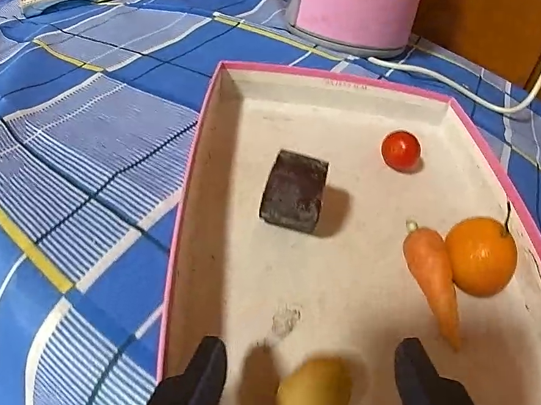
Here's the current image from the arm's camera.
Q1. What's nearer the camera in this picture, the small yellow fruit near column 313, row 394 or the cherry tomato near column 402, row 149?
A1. the small yellow fruit

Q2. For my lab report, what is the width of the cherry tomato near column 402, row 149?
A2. ~2.5 cm

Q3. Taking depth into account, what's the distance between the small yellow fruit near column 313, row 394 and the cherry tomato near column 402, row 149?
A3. ~16.1 cm

